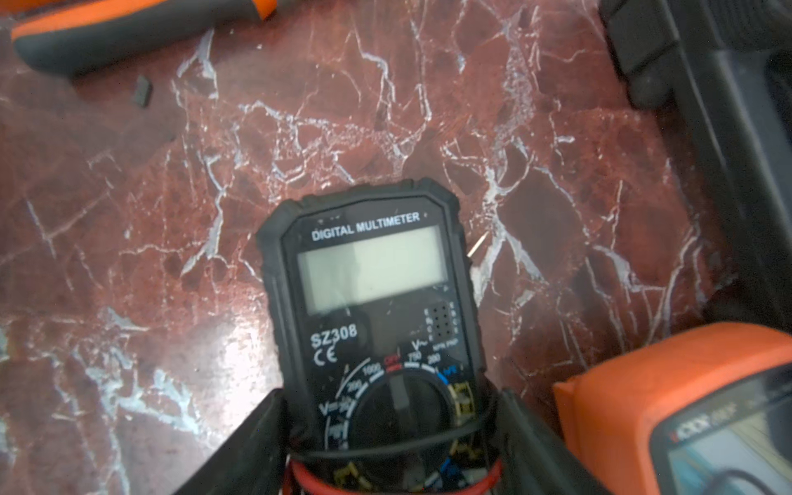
If a robot used the orange multimeter near column 677, row 416's position as its estimate of where the black multimeter near column 367, row 265 is, which way would that estimate be off in the image, left or right?

right

Suppose the left side of the image were blacked out. Would the orange multimeter near column 677, row 416 be hidden?

no

